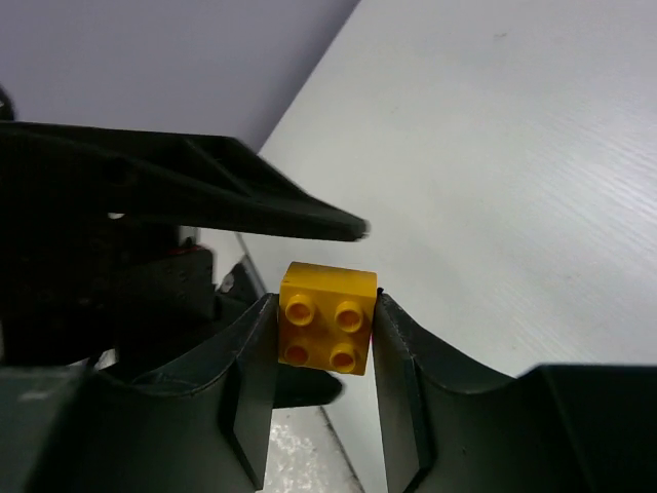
1. whats closer to the camera the point at (586, 177) or the point at (361, 121)
point at (586, 177)
2. I need to know which is nearer the camera, the point at (58, 115) or the point at (582, 53).
point at (582, 53)
3. Taking depth into account, what's the distance between the point at (582, 53) and the point at (58, 115), in inches? Roughly is fine. Number only.
26
4. Order the point at (275, 151) and the point at (292, 392) by distance to the camera: which is closest?
point at (292, 392)
5. Find the distance between the point at (122, 155) and the camera. Give it in inches. Roughly is fine. Number only.
5
6. How far is it from the point at (275, 151) over to the point at (586, 177), in inches? Roughly is fine. Number only.
18
7. If I drew a straight line from the point at (292, 392) to the point at (122, 155), how long would it be, in inches? Roughly is fine. Number only.
4
